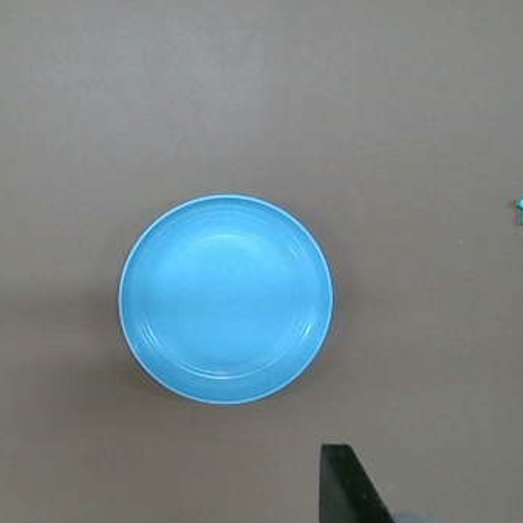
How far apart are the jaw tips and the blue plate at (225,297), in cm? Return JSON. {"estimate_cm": 41.0}
